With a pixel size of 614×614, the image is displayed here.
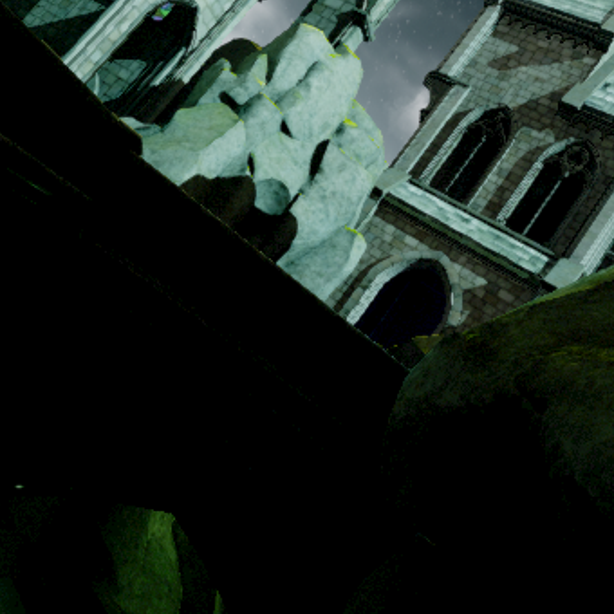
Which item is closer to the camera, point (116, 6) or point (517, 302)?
point (116, 6)

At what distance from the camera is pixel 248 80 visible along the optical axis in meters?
15.2

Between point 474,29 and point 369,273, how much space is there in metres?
11.0

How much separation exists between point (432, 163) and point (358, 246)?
5795 millimetres

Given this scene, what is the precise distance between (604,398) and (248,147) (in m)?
13.5

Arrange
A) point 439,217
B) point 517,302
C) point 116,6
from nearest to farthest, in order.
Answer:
point 116,6 < point 517,302 < point 439,217

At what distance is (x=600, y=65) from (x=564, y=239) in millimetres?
7613

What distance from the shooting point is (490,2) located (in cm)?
2176

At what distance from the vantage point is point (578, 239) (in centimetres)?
1853

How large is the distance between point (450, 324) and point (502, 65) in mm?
10768

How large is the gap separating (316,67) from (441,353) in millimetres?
13568

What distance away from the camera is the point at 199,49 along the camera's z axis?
18744 millimetres

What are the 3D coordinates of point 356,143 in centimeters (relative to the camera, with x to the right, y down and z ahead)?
(156, -514, 1739)

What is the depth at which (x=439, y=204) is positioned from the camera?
20.1 meters

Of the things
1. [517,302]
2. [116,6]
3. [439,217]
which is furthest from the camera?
[439,217]

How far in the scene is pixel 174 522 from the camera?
31.2ft

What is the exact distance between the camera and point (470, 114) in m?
21.0

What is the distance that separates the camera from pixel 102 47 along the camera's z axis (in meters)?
16.3

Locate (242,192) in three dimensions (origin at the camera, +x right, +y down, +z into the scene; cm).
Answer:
(-170, -316, 1534)

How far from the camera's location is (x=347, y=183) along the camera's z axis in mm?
16727

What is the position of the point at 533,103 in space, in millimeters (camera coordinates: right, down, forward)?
(8464, -7644, 20515)

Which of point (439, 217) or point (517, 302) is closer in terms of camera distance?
point (517, 302)
